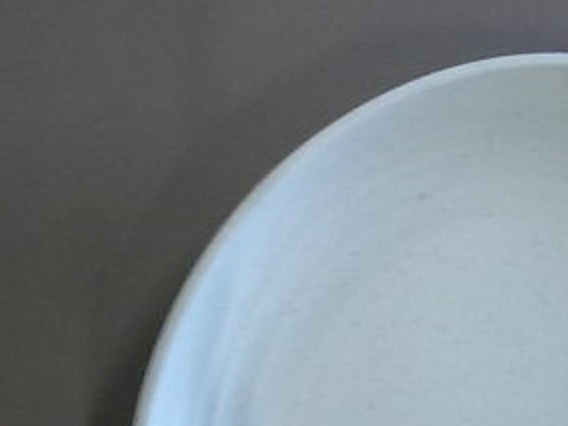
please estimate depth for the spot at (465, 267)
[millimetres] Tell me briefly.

The distance from the camera to the spot at (465, 267) is 239mm.

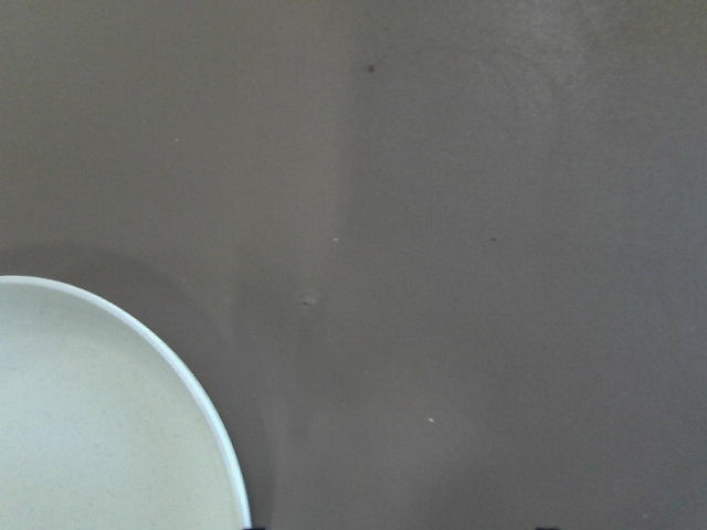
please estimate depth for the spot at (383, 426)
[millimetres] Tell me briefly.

The distance from the camera to the spot at (383, 426) is 194mm.

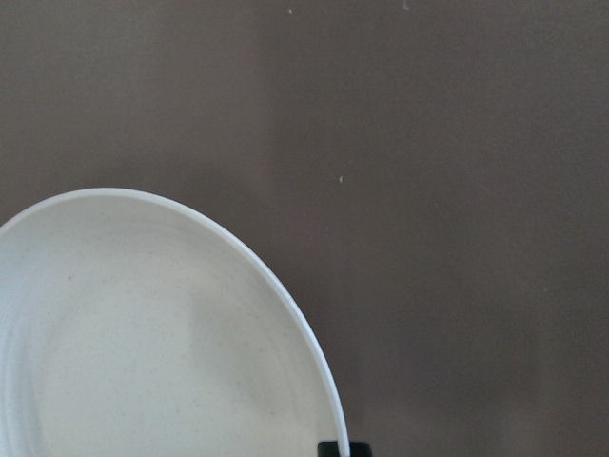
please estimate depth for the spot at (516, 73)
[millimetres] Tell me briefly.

The distance from the camera to the spot at (516, 73) is 164mm.

